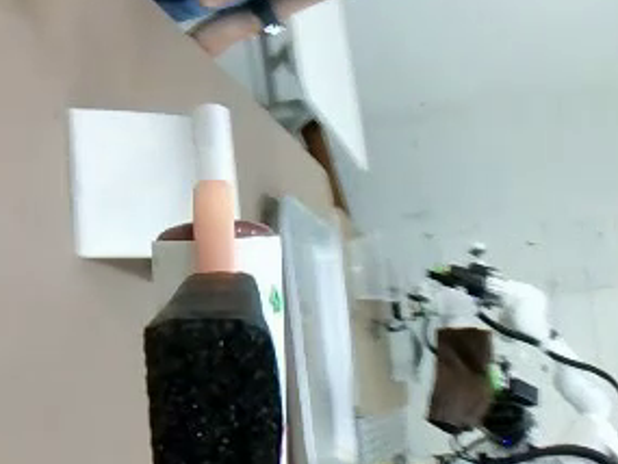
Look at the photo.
Comparing pixel (124, 137) with the roller handle at pixel (211, 408), the nearer to the camera is the roller handle at pixel (211, 408).
Pixel (491, 16) lies at roughly three hundred sixty-nine centimetres from the camera.
The roller handle at pixel (211, 408) and pixel (493, 122) are four hundred thirty-three centimetres apart.
Pixel (510, 144) and pixel (456, 185) are thirty-eight centimetres apart.
Pixel (309, 70) sits one hundred forty-three centimetres from the camera.
Pixel (111, 308) is at a depth of fifty-three centimetres.
The camera's distance to pixel (510, 144) comes out to four hundred twenty-two centimetres.
As far as I can tell, pixel (456, 185) is four hundred twenty-nine centimetres from the camera.
